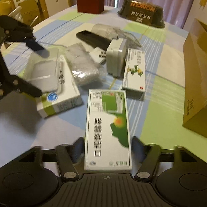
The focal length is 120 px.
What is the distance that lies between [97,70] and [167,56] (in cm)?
22.6

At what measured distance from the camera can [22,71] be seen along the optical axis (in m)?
0.248

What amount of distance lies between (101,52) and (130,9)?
328 mm

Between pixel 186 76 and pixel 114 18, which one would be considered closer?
pixel 186 76

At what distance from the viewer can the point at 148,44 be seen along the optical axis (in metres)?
0.324

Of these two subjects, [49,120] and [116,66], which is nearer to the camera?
[49,120]

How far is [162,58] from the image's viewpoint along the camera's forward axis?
29.0 cm

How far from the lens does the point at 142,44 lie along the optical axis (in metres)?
0.319

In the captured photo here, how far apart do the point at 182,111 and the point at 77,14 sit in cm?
53.4

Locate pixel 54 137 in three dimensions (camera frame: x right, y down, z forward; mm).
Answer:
(-72, 49, 172)

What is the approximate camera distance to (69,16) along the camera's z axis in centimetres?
42.8

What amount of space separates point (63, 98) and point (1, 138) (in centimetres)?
14.0

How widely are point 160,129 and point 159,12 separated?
17.96 inches

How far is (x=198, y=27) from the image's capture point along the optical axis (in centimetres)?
20.8

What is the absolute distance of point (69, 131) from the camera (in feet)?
0.583

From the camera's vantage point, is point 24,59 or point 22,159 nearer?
point 22,159

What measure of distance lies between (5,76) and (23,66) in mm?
180

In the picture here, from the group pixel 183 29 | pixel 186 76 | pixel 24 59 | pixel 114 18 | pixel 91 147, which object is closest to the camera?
pixel 91 147

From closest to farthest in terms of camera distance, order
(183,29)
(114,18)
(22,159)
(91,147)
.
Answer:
(22,159), (91,147), (114,18), (183,29)

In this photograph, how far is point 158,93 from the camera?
225 mm

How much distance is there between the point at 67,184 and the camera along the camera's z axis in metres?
0.048

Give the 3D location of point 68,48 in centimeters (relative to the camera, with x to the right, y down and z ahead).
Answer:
(-8.2, -12.8, 26.4)

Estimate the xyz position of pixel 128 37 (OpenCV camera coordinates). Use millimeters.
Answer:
(57, -151, 254)
